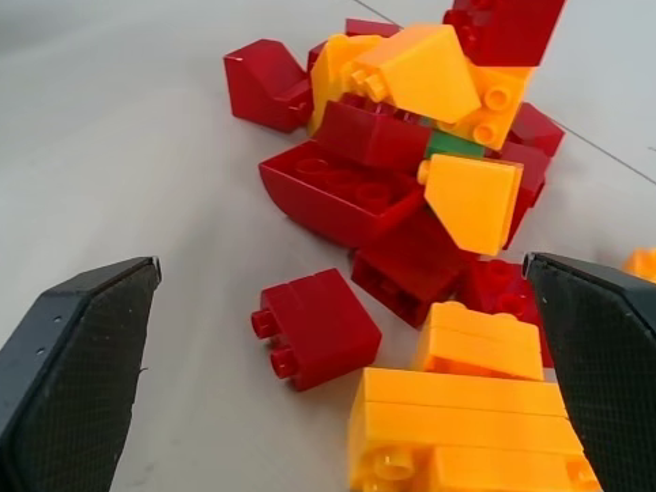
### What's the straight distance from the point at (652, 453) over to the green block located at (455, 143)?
The actual distance between the point at (652, 453) and the green block located at (455, 143) is close to 13.0 centimetres.

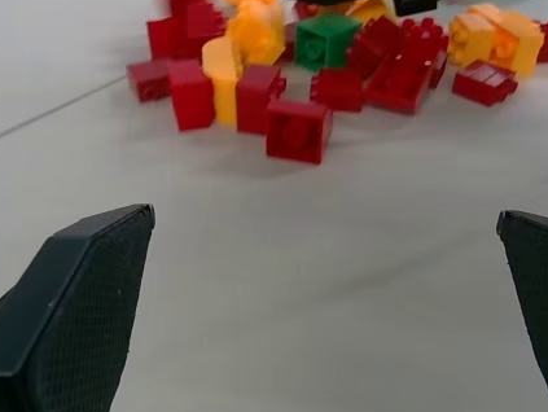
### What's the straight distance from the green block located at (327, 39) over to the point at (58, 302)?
The actual distance between the green block located at (327, 39) and the point at (58, 302) is close to 30.3 centimetres.

